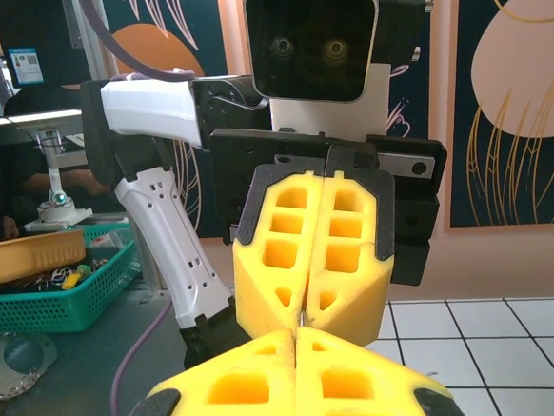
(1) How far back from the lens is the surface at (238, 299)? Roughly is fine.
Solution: around 12cm
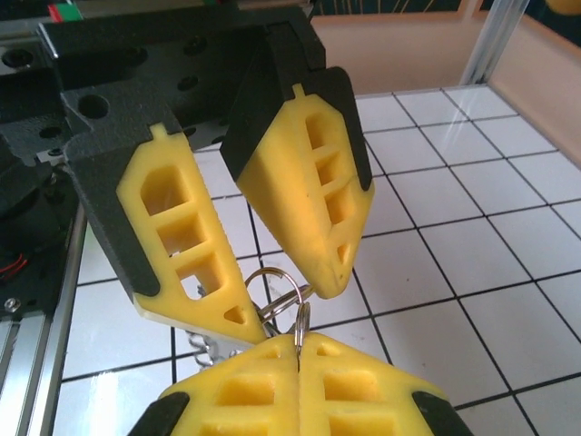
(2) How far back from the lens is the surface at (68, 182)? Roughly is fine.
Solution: around 46cm
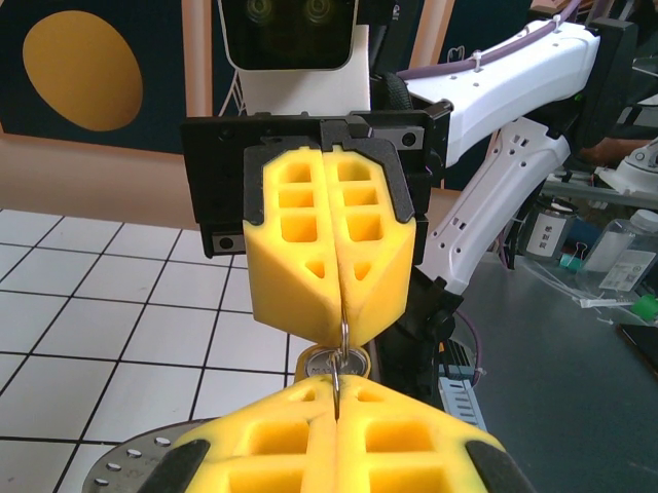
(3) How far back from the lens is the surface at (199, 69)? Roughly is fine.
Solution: around 64cm
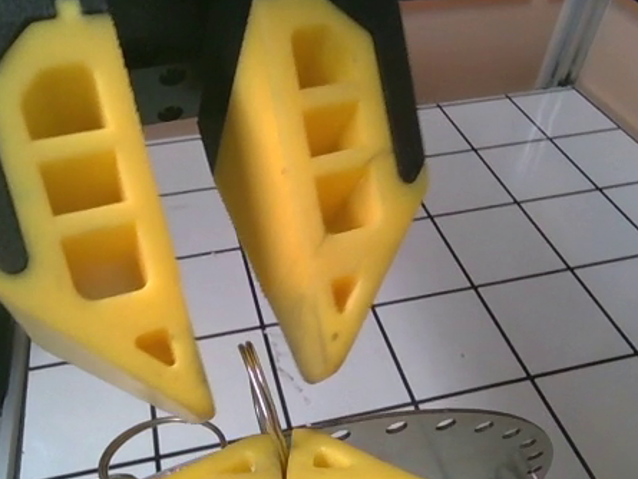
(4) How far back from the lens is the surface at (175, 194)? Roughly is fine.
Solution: around 61cm
